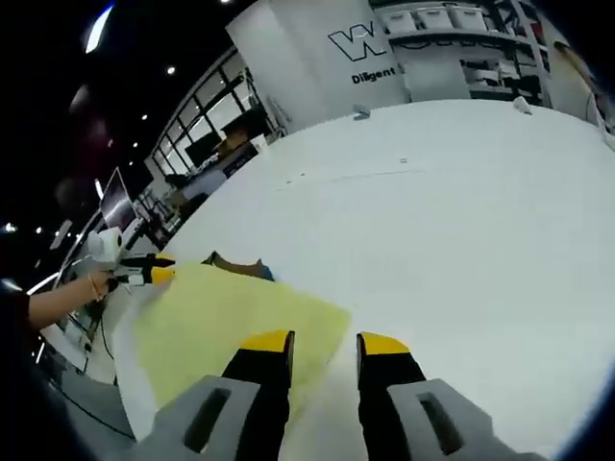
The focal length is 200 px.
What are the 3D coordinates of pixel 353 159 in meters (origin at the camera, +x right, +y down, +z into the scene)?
(0.066, -0.157, 0.371)

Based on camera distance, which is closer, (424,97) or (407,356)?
(407,356)

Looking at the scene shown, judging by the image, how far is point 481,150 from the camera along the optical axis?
9.11 inches

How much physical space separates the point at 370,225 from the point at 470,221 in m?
0.111

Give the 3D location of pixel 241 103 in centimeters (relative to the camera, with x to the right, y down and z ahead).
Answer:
(-141.1, -249.9, 287.4)

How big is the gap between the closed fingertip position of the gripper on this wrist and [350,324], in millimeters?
27

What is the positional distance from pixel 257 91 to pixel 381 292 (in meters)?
2.655

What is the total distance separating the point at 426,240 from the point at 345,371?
0.441ft

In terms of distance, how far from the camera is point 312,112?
6.926ft

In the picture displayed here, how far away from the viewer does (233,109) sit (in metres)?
3.008

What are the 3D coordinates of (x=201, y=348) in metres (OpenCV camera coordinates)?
(-0.136, 0.124, 0.182)

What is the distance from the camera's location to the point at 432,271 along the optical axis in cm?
14.9

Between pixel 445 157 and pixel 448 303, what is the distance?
246 mm

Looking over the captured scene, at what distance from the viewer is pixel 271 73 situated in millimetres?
1782

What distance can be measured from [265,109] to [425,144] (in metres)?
2.358

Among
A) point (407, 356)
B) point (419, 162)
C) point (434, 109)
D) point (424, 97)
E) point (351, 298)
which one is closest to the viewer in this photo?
point (407, 356)

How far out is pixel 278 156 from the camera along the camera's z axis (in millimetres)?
662

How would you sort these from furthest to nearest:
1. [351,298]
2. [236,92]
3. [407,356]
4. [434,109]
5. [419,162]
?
1. [236,92]
2. [434,109]
3. [419,162]
4. [351,298]
5. [407,356]

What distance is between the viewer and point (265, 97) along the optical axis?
1966mm

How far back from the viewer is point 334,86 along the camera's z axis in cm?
194.5

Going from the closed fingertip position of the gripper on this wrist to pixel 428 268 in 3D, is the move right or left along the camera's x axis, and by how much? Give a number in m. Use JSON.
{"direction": "right", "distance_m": 0.080}

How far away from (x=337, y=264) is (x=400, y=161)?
215 mm

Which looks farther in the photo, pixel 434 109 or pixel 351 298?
pixel 434 109

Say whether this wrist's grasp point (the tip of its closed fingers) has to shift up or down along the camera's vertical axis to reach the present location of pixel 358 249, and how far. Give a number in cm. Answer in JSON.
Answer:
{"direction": "up", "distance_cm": 4.7}

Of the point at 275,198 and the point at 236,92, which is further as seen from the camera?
the point at 236,92

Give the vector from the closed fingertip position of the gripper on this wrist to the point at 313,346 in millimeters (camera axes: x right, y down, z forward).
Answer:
(-16, 27, 16)

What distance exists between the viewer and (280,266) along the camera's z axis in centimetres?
23.4
